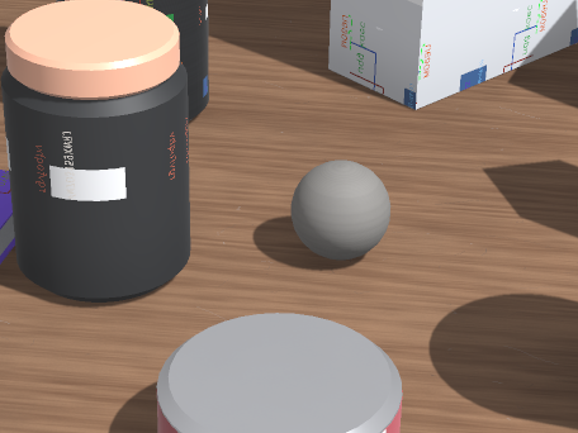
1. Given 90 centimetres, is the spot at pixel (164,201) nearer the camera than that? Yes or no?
Yes
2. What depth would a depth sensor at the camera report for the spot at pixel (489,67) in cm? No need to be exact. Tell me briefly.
82 centimetres.
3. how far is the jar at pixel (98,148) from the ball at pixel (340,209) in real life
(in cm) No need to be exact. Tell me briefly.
roughly 11 centimetres
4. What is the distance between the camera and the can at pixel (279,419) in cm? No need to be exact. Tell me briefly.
Roughly 50 centimetres from the viewpoint.
